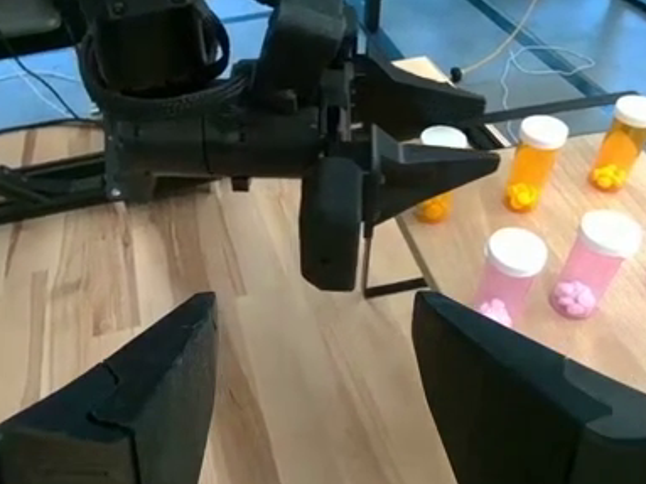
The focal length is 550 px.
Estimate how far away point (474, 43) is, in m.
2.567
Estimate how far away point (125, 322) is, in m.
0.502
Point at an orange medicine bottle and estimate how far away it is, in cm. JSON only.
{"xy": [543, 132], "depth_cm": 32.7}
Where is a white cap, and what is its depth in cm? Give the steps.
Location: (515, 245)
Endpoints: (486, 252), (547, 252)
Span in pixels = 547 - 486 = 61 px
Actual span ≈ 2.8 cm
Depth = focal length · actual span / span in pixels = 550 · 2.8 / 61 = 25.2 cm
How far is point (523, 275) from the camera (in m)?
0.256
